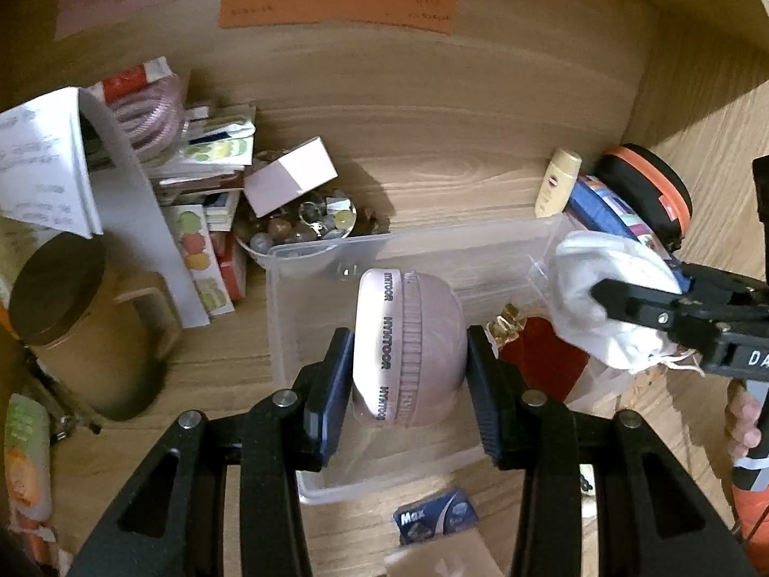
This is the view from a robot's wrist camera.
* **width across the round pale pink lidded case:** 35 mm
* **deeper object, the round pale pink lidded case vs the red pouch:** the red pouch
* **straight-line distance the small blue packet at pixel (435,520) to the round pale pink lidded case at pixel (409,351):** 142 mm
